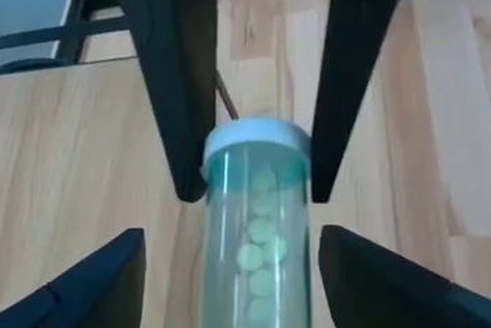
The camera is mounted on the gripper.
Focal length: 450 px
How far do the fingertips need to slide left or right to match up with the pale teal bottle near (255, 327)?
Right 0.3 centimeters.
